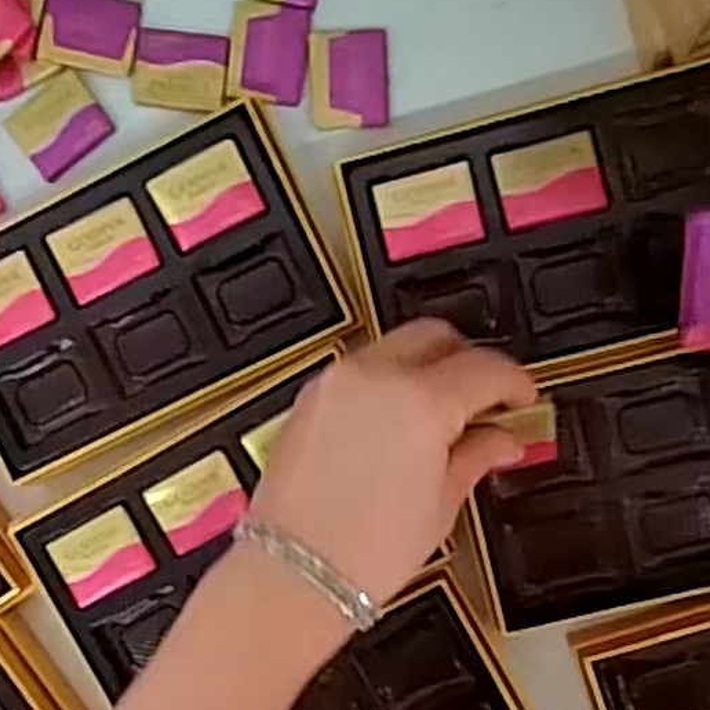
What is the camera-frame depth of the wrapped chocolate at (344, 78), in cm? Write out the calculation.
Opposite edges: (349, 30), (349, 130)
True size across the line of sight: about 4.3 cm
Size in pixels = 130 - 30 = 100 px
Focal length: about 1010 px
Distance from the camera = focal length * true size / size in pixels = 1010 * 4.3 / 100 = 43.4 cm
